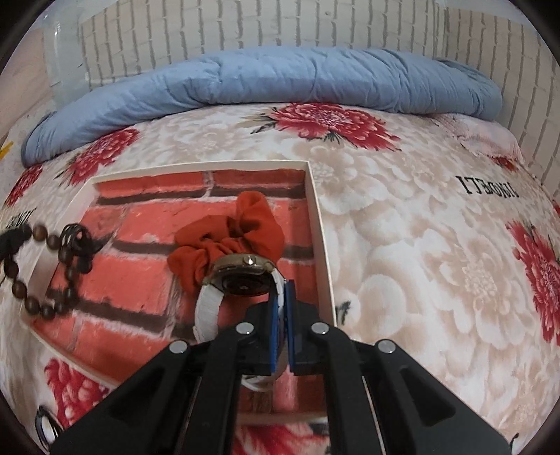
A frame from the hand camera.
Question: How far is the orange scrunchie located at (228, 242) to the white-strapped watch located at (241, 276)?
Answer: Somewhere around 1.6 in.

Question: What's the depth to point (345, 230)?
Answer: Approximately 8.2 in.

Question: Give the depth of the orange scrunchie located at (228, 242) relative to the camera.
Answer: I'd say 5.9 in.

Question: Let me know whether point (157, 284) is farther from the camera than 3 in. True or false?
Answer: True.

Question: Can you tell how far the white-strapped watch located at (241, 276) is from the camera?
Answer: Maybe 4.6 in.

